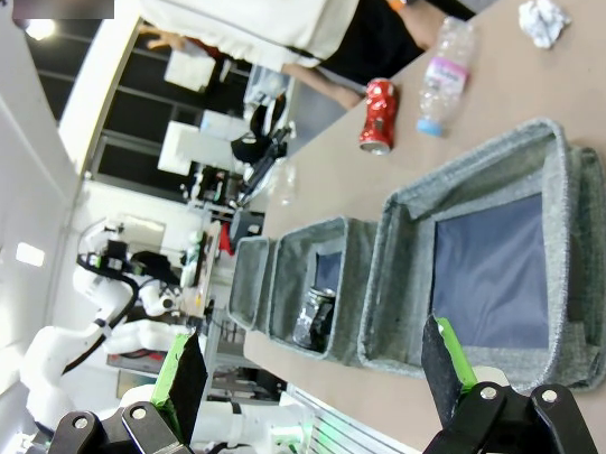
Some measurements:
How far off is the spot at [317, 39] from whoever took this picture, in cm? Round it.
81 cm.
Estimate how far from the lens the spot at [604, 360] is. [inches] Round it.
10 in.
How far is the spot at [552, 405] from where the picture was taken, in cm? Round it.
8 cm.
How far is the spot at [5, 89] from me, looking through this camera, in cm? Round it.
236 cm.
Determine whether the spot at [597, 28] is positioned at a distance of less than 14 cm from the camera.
No.
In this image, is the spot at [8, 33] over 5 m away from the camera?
No.
